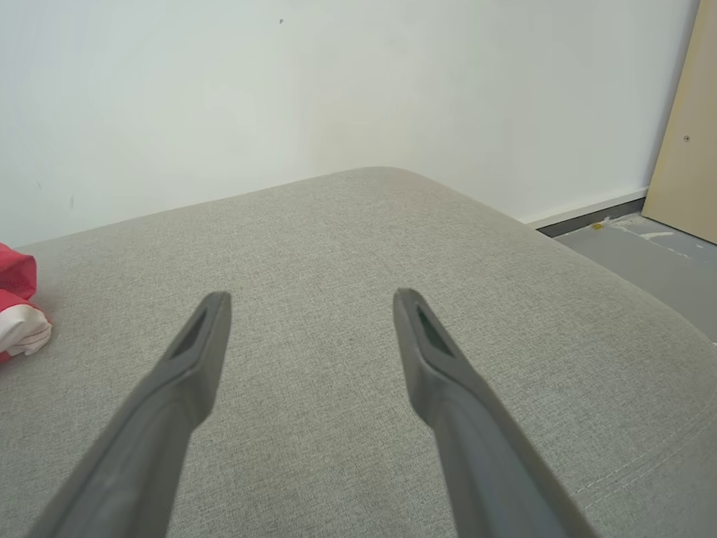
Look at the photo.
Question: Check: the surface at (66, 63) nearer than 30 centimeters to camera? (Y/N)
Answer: N.

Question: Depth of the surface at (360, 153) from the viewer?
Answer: About 75.7 centimeters.

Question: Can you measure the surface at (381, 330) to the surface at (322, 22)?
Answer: About 56.4 centimeters.

